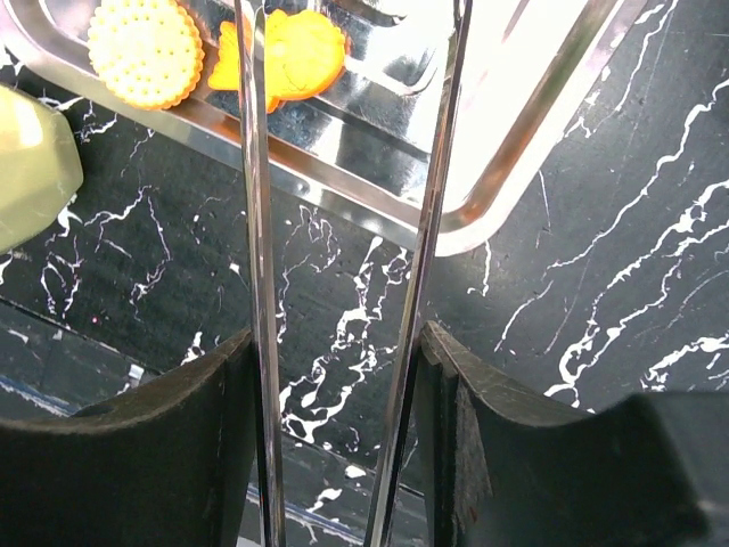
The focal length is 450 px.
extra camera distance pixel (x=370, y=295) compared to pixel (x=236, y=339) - 0.136 m
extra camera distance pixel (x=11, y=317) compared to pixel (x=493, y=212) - 0.064 m
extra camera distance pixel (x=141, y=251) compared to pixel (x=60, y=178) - 0.050 m
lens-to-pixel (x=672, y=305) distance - 0.246 m
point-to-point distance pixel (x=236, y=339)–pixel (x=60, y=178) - 0.148 m
